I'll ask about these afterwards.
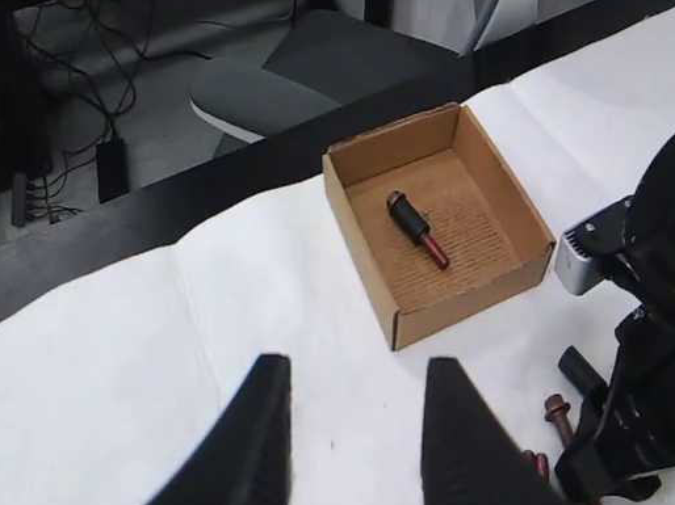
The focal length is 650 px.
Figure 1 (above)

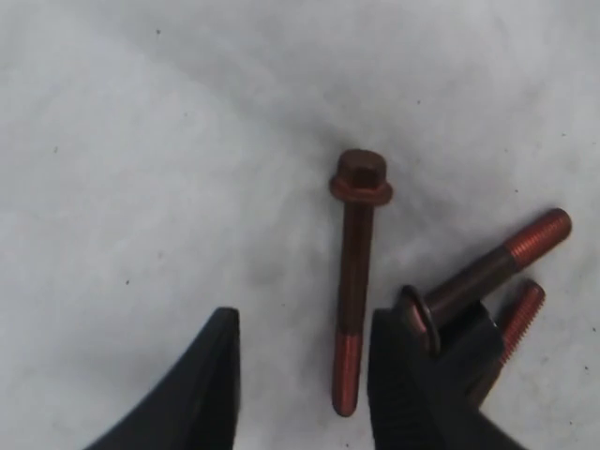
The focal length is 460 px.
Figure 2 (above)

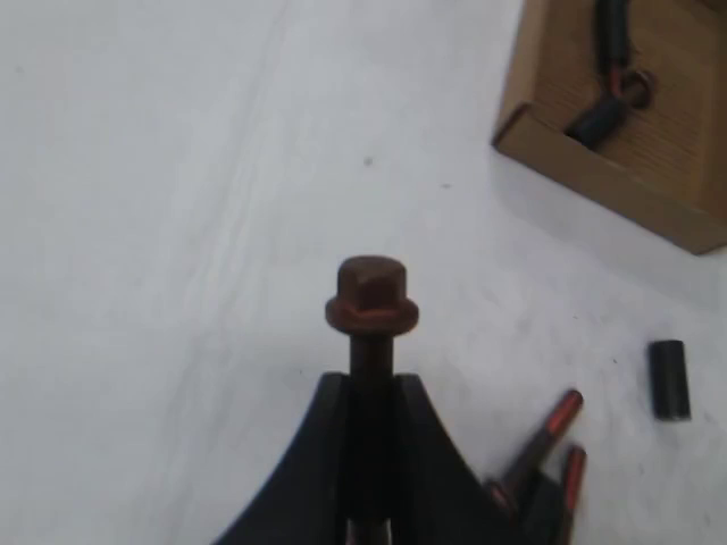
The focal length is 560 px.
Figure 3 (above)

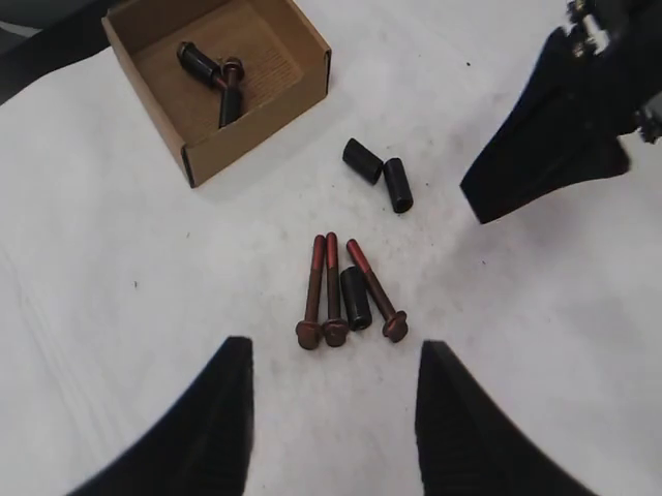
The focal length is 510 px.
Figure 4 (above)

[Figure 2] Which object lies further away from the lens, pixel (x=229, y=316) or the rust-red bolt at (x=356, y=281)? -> Seen from the camera, of pixel (x=229, y=316) and the rust-red bolt at (x=356, y=281) the further one is the rust-red bolt at (x=356, y=281).
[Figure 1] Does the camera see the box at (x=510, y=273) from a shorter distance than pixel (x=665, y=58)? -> Yes
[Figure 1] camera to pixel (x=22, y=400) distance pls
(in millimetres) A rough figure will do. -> From the lens, pixel (x=22, y=400) is about 454 mm away.
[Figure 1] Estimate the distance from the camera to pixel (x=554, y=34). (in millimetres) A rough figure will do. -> The distance between the lens and pixel (x=554, y=34) is 731 mm.
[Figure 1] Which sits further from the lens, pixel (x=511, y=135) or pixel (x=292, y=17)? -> Depth comparison of pixel (x=292, y=17) and pixel (x=511, y=135): the farther is pixel (x=292, y=17).
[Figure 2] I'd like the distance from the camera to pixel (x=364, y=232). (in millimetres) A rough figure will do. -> Measured from the camera, pixel (x=364, y=232) is 164 mm away.
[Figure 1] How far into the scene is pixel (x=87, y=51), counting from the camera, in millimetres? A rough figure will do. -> In camera coordinates, pixel (x=87, y=51) has a depth of 1765 mm.
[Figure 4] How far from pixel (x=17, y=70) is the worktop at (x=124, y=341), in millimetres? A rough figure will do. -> Going straight from the worktop at (x=124, y=341) to pixel (x=17, y=70) covers 285 mm.
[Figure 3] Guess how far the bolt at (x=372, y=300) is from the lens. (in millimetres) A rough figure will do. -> The distance from the camera to the bolt at (x=372, y=300) is 105 mm.
